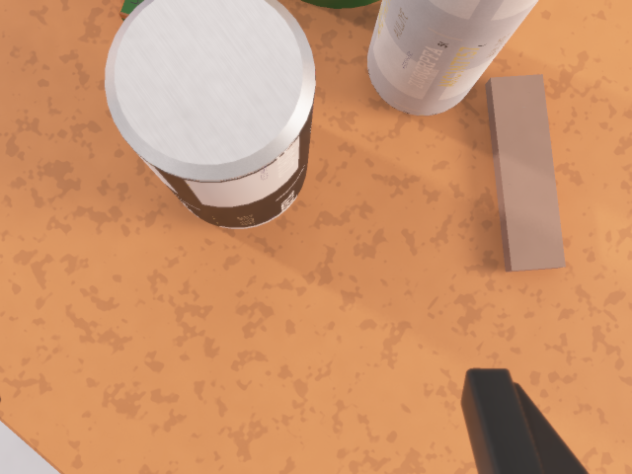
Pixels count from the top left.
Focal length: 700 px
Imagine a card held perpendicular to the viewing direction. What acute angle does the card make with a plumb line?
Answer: Approx. 83°
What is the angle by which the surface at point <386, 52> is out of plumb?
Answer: Approx. 0°
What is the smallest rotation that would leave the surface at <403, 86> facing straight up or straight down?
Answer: Approx. 90°
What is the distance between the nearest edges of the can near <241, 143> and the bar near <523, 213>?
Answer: Approx. 9.0 cm
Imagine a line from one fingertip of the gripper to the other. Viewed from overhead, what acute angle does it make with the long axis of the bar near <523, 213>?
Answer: Approx. 85°
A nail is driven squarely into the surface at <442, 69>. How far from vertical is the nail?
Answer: Approx. 90°
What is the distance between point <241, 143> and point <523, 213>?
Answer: Approx. 16.7 cm
